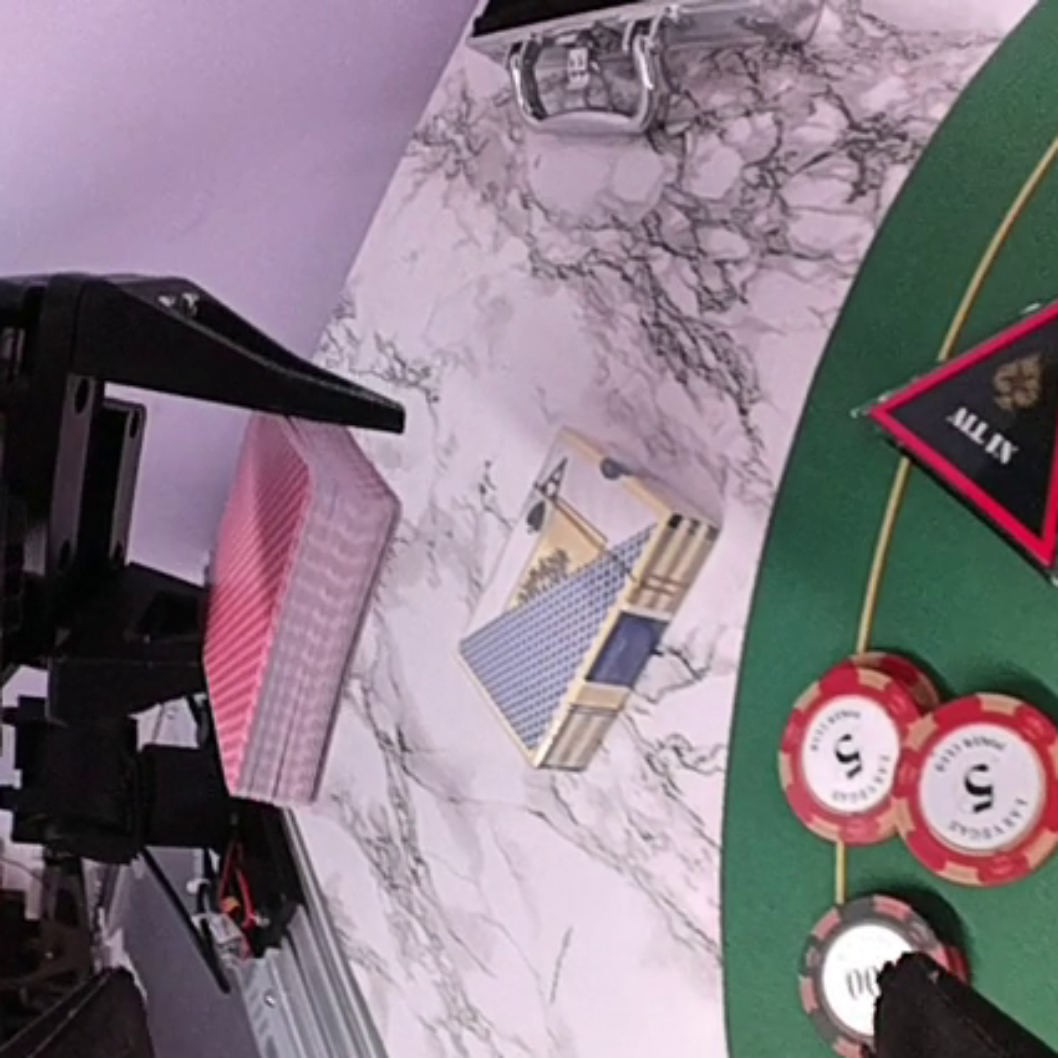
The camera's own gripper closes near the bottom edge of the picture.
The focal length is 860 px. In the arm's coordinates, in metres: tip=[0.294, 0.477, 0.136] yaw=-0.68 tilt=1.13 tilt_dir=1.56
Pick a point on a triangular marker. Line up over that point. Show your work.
Triangular marker: pixel (994, 421)
Where the gripper would land: (944, 931)
Gap right in the image ≈ 0.035 m
Gap up in the image ≈ 0.107 m
Image right, in the arm's axes = (cos(yaw), sin(yaw)) = (cos(-0.68), sin(-0.68)) = (0.778, -0.629)
Image up, in the arm's axes = (-sin(yaw), cos(yaw)) = (0.629, 0.778)
Move = gap right × image right + gap up × image up = 0.035 × (0.778, -0.629) + 0.107 × (0.629, 0.778) = (0.095, 0.061) m
Target = tip + move = (0.294, 0.477) + (0.095, 0.061) = (0.389, 0.538) m
Distance to move = √(0.095² + 0.061²) = 0.113 m
Lined up already (within 0.02 m)? 0.113 ≥ 0.02, so no
